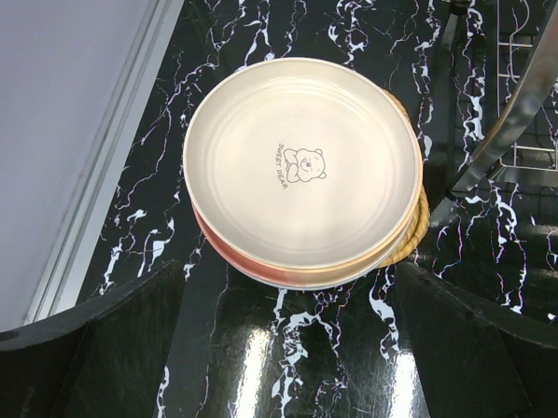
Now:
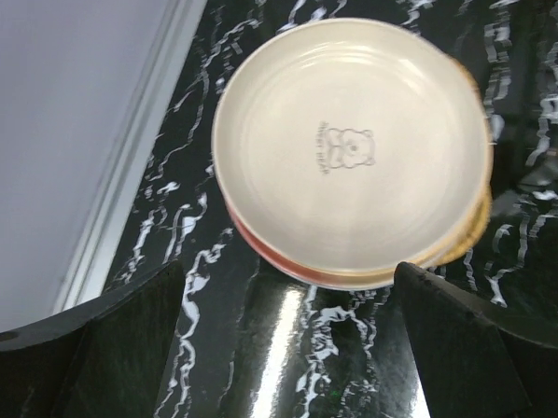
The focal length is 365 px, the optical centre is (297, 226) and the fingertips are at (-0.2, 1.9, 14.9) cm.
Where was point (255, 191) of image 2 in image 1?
[222, 204]
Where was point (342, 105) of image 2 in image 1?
[296, 130]
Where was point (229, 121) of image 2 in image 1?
[196, 144]
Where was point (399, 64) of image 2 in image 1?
[342, 94]
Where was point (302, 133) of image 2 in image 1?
[262, 154]
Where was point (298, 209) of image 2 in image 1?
[262, 219]
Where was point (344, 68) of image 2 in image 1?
[296, 98]
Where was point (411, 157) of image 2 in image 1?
[358, 170]
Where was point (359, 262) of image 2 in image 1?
[322, 260]
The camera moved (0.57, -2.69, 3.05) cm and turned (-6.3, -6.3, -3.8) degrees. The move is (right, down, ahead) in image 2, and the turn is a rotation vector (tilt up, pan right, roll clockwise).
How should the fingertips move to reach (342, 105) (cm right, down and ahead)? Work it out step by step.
In image 1: (296, 130)
Lens distortion: small
Without the rotation = (296, 130) rotated by (6.3, 6.3, 3.8) degrees = (345, 86)
Disparity in y = 86 - 105 = -19 px
Pixels from centre = 86 - 226 = -140 px
Depth = (focal length × move down - pixels from centre × move ahead) / disparity = (365 × (-2.69) - (-140) × 3.05) / (-19) = (-981.85 - (-427)) / (-19) = -554.85 / (-19) = 29.2 cm
Right of the camera = (x - centre x) × depth / focal length = (342 - 297) × 29.2 / 365 = 3.6 cm
Down from the camera = (y - centre y) × depth / focal length = (105 - 226) × 29.2 / 365 = -9.7 cm
Offset = (right, down, depth) - fingertips = (3.6, -9.7, 29.2) - (-0.2, 1.9, 14.9) = (3.8, -11.6, 14.3) cm
Between the fingers? no
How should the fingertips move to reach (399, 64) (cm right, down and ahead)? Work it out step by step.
In image 1: (342, 94)
Lens distortion: small
Without the rotation = (342, 94) rotated by (6.3, 6.3, 3.8) degrees = (397, 48)
Disparity in y = 48 - 64 = -16 px
Pixels from centre = 48 - 226 = -178 px
Depth = (focal length × move down - pixels from centre × move ahead) / disparity = (365 × (-2.69) - (-178) × 3.05) / (-16) = (-981.85 - (-542.9)) / (-16) = -438.95 / (-16) = 27.4 cm
Right of the camera ≈ 7.8 cm
Down from the camera ≈ -12.3 cm
Offset = (right, down, depth) - fingertips = (7.8, -12.3, 27.4) - (-0.2, 1.9, 14.9) = (8.0, -14.2, 12.5) cm
Between the fingers? no
